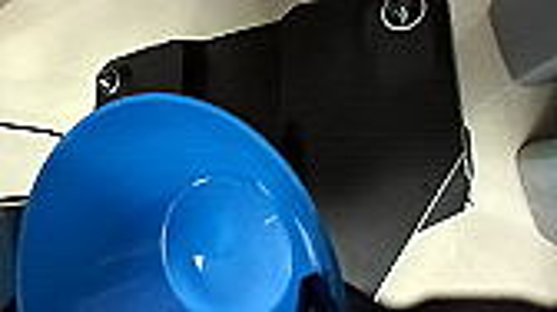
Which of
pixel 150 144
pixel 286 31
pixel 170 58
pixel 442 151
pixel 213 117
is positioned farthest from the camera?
pixel 170 58

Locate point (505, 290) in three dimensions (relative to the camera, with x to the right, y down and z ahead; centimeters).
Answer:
(43.6, 25.8, 57.2)

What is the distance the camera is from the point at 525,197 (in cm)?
56.9

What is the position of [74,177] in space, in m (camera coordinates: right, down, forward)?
(-0.102, 0.011, 0.150)

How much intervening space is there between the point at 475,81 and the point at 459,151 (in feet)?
1.10

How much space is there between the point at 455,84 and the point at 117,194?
1.258 feet

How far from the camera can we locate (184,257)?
0.583ft

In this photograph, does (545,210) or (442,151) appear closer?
(442,151)

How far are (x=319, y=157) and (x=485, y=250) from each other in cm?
43.1

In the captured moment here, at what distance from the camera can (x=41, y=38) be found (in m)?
1.14

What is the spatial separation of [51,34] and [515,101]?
144.9 cm

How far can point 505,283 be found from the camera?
0.58 metres

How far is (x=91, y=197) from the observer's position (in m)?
0.16

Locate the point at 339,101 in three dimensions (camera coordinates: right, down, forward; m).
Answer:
(0.087, -0.077, 0.422)

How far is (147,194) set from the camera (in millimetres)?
174

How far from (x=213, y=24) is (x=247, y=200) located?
81.8cm

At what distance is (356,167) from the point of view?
401 millimetres

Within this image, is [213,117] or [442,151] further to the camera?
[442,151]

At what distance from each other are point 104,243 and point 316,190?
292 mm

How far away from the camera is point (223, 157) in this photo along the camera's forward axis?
153 mm

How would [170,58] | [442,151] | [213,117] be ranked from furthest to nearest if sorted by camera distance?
[170,58] → [442,151] → [213,117]

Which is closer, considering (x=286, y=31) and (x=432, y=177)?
(x=432, y=177)

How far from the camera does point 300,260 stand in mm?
145
